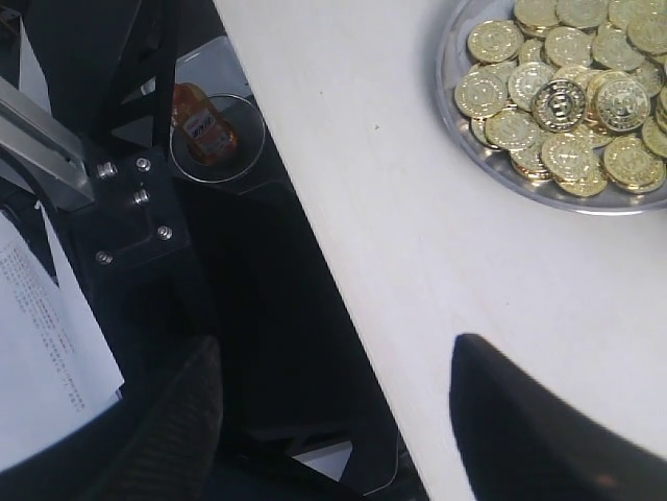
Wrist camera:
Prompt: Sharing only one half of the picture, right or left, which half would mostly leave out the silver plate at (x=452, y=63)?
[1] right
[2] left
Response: [2]

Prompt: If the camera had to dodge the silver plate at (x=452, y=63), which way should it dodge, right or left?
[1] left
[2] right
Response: [1]

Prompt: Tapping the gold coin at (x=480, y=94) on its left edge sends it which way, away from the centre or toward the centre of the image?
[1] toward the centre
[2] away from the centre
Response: [2]

